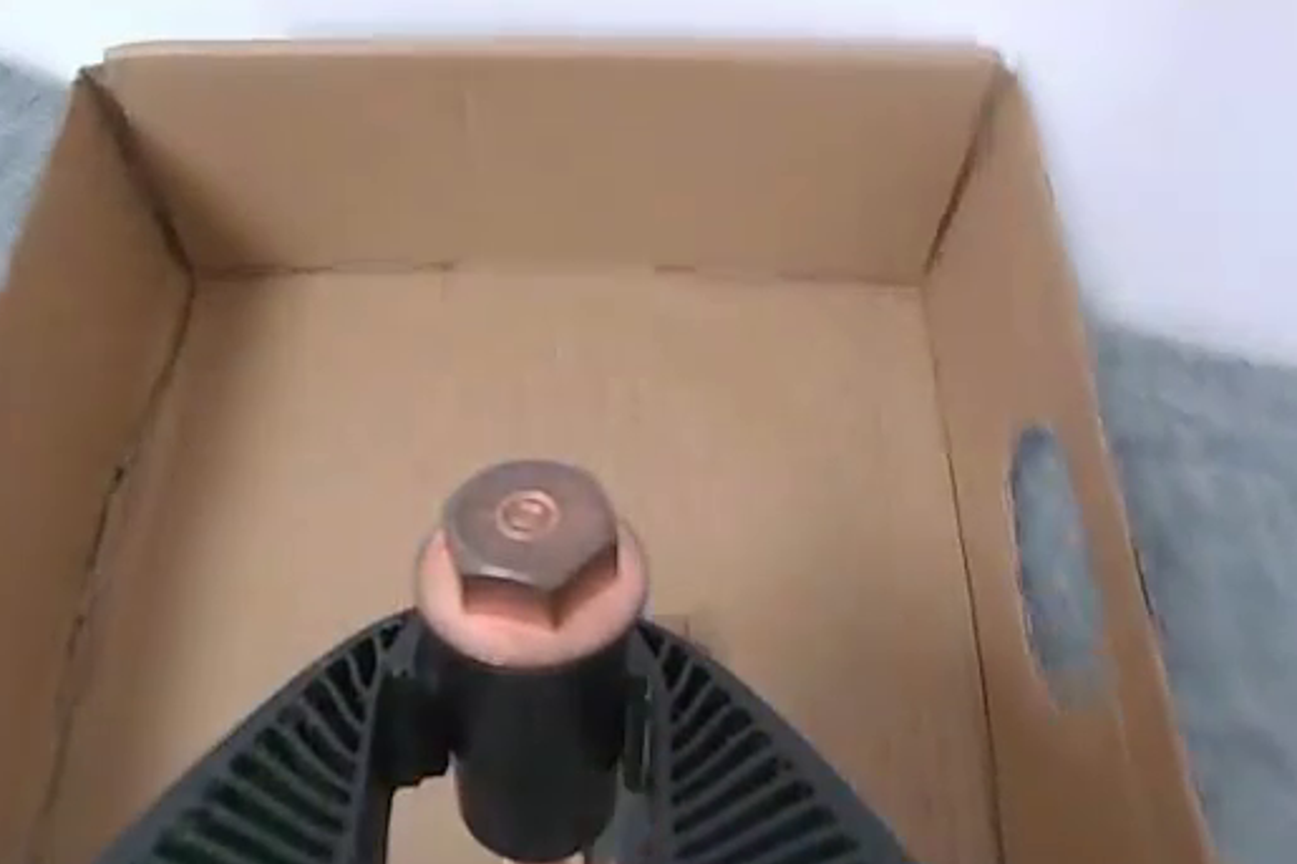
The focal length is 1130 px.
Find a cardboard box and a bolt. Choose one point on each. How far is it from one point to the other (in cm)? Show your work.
Cardboard box: at (756, 283), depth ≈ 28.8 cm
Bolt: at (532, 527), depth ≈ 11.1 cm
Difference across the image ≈ 6.9 cm
Depth difference = 28.8 - 11.1 = 17.7 cm
Total distance = √(difference across the image² + depth difference²) = √(6.9² + 17.7²) = 19.0 cm
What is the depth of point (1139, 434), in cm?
27.2
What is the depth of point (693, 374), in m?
0.278
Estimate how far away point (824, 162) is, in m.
0.259
